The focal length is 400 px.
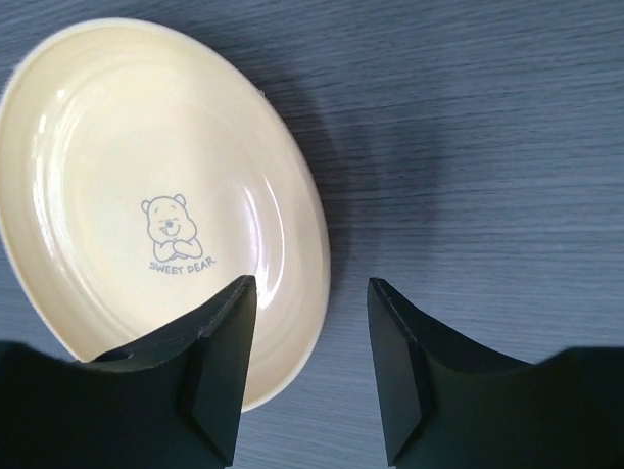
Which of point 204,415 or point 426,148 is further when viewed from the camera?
point 426,148

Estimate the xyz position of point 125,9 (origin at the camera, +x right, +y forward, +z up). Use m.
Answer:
(-0.088, 0.189, 0.106)

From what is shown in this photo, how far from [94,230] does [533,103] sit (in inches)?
8.73

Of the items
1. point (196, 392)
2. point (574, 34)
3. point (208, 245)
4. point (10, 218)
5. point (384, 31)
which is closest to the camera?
point (196, 392)

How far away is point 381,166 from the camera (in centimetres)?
16.8

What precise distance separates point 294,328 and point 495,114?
4.86 inches

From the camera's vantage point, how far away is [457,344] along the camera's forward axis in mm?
84

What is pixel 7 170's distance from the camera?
0.214 metres

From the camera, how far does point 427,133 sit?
157 millimetres

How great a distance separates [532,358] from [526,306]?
2.5 cm

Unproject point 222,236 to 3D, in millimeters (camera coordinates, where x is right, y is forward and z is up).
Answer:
(-44, 195, -1)

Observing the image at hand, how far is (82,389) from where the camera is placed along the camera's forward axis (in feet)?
0.148

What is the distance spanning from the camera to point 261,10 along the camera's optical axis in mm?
166

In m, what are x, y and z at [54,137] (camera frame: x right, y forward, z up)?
(-0.134, 0.208, 0.051)

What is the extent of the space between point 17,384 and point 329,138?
150 mm

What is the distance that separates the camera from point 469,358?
0.074m

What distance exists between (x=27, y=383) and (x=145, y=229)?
0.184 metres

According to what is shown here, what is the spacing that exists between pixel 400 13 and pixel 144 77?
0.370 ft

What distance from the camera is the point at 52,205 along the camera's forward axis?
0.225 metres

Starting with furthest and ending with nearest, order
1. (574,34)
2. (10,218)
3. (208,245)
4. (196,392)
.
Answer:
(10,218)
(208,245)
(574,34)
(196,392)

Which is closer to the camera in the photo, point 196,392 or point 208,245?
point 196,392

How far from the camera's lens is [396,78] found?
0.155m

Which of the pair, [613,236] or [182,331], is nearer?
[182,331]
